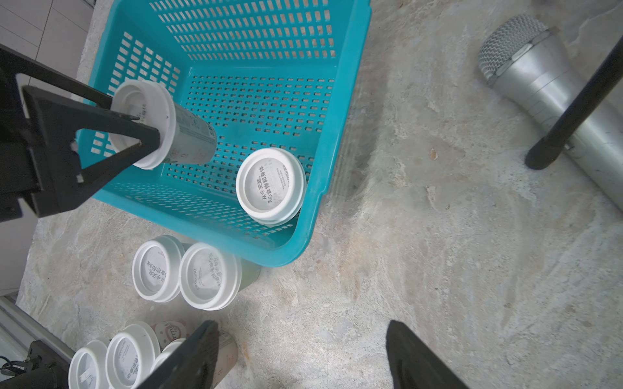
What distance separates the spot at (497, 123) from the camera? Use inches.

8.6

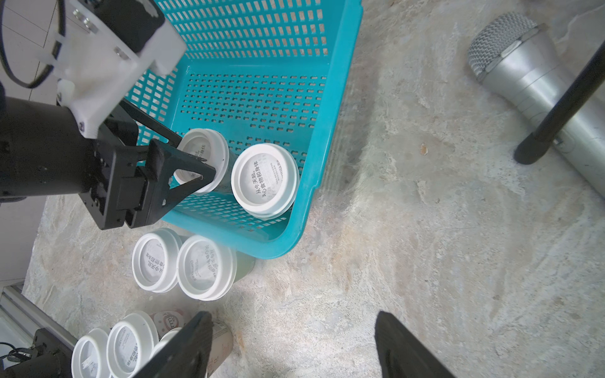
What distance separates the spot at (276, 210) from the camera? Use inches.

8.2

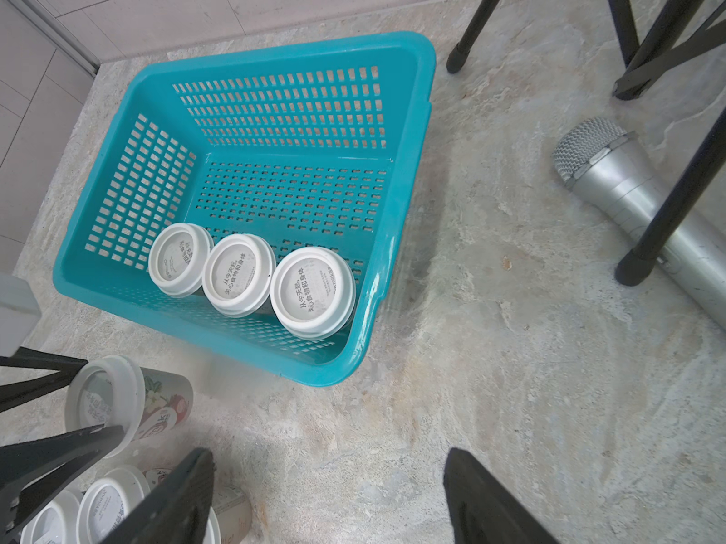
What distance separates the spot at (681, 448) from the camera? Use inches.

9.0

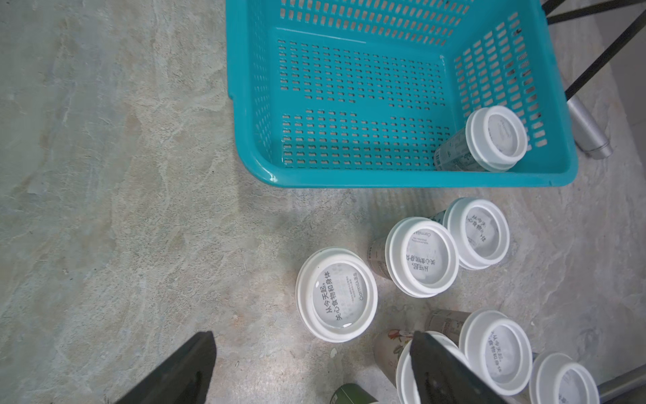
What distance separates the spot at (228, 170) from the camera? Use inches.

9.8

